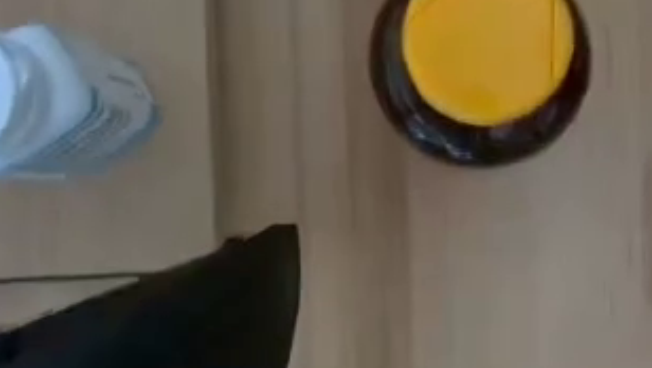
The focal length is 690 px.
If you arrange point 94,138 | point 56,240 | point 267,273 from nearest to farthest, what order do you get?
point 267,273
point 94,138
point 56,240

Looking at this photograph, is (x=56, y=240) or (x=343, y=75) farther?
(x=343, y=75)

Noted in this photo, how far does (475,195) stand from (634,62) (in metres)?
0.097

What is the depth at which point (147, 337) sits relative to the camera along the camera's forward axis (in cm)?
7.3

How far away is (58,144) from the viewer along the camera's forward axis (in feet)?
0.797

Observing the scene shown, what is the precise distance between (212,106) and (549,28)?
15.4cm

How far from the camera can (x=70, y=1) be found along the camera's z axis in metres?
0.295

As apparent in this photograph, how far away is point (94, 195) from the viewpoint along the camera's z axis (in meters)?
0.293

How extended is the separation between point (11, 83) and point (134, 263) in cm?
10.2

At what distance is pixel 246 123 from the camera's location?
0.329 meters

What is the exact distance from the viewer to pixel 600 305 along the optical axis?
0.303 m

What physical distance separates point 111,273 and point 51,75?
0.323 feet

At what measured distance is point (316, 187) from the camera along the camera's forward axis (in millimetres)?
324

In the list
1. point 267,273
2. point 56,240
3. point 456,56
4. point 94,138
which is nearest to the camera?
point 267,273

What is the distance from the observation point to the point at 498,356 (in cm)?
31.2

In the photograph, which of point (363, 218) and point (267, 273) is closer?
point (267, 273)

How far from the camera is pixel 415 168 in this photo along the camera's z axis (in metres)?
0.316

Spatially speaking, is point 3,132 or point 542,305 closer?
point 3,132

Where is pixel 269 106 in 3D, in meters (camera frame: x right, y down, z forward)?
(-0.025, -0.036, 0.327)

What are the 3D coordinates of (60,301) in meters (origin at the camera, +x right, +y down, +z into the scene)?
(-0.119, 0.053, 0.344)

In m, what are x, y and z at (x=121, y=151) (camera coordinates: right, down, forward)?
(-0.078, -0.013, 0.285)

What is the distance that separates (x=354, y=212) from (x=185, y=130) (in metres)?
0.085

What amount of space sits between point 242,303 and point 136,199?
8.51 inches
